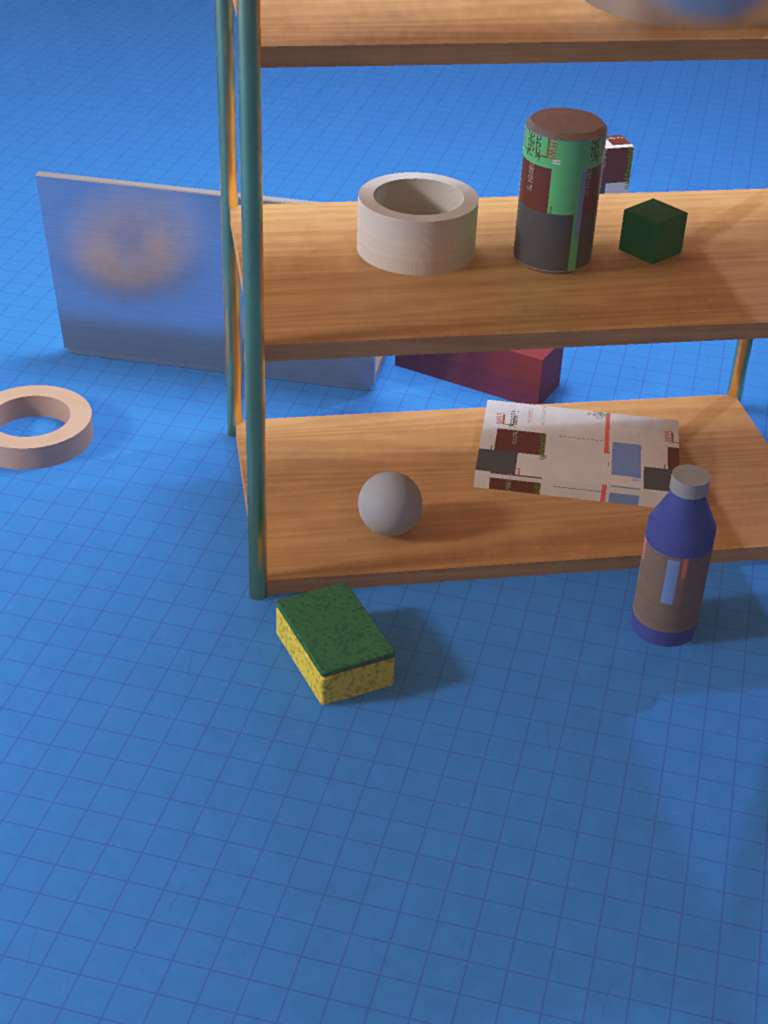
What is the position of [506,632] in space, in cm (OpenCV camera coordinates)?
(10.2, 10.0, 122.9)

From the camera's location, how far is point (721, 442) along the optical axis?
4.775 feet

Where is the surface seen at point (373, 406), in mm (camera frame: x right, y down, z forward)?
(-11, -108, 1515)

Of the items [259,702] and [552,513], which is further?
[552,513]

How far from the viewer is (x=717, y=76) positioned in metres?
2.384

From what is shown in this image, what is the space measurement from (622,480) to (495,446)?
0.125m

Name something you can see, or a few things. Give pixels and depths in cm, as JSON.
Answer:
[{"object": "can", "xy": [559, 189], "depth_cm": 118.8}, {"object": "bottle", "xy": [675, 561], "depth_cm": 117.1}]

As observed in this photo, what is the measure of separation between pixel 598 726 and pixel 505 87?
1.429 metres

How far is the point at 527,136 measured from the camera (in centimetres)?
118.6

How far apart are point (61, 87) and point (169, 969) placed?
1.631 metres

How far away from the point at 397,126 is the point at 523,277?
1001 mm

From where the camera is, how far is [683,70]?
2402 mm

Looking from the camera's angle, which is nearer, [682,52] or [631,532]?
[682,52]

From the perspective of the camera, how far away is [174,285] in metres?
1.492

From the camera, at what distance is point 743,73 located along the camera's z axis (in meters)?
2.401

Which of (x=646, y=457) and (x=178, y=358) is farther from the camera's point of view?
(x=178, y=358)

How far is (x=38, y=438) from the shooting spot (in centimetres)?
140.0

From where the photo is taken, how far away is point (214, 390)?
153.0 cm
